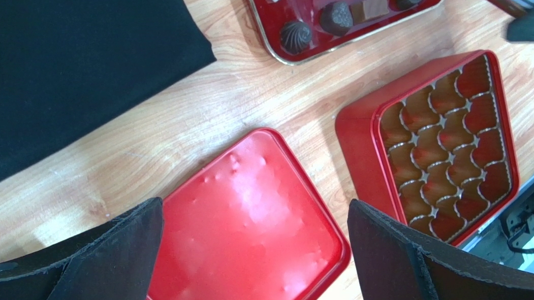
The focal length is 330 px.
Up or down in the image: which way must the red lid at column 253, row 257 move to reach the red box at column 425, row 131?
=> Up
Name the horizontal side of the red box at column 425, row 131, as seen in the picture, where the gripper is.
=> Left
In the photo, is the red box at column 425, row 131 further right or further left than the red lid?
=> Right
